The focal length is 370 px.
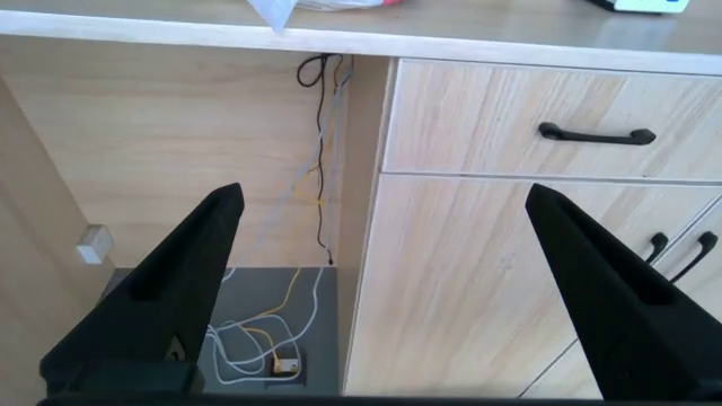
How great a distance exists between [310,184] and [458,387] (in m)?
0.629

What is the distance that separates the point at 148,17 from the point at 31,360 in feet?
3.296

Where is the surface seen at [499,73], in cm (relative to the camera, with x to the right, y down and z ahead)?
(12.8, -12.6, 34.9)

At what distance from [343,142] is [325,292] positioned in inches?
20.58

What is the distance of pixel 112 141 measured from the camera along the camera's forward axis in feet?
3.019

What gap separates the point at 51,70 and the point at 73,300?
2.003 ft

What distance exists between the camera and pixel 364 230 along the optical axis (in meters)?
0.492

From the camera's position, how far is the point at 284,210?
3.628 feet

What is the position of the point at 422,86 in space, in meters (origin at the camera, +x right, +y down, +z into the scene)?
(0.058, -0.115, 0.352)

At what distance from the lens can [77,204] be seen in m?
1.036

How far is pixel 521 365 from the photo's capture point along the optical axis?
819 millimetres

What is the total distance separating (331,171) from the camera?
3.232ft

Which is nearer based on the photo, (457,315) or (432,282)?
(432,282)

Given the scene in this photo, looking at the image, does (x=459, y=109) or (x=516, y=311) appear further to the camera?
(x=516, y=311)

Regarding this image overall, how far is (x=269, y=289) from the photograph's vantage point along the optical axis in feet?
3.956

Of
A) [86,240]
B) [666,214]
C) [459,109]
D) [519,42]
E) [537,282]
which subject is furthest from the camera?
[86,240]

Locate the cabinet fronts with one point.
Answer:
[509,226]

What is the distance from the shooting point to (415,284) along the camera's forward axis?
57.4cm
